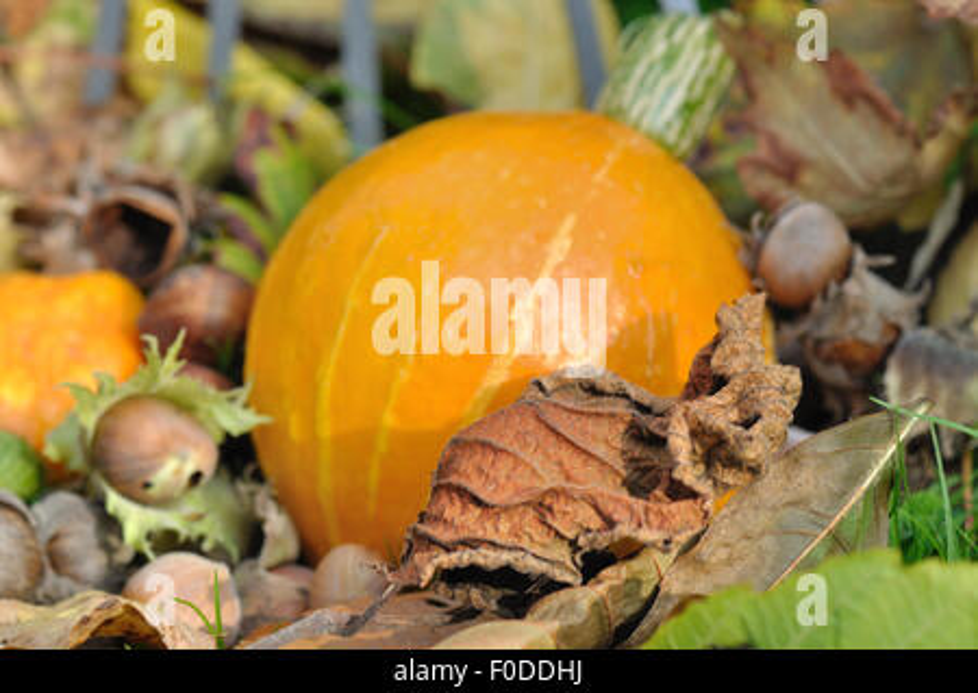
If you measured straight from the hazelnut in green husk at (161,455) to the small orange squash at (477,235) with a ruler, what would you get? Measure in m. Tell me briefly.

Around 0.062 metres, point to point.

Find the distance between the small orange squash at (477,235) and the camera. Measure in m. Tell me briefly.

Roughly 0.256 metres.

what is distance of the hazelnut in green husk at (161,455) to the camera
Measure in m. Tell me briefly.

About 0.253 metres from the camera.

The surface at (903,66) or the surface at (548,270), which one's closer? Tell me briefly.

The surface at (548,270), it seems.

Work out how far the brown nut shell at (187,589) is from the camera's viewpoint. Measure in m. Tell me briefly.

I'd estimate 0.240 metres.

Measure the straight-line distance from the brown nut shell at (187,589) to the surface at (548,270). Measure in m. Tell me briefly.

roughly 0.075 metres

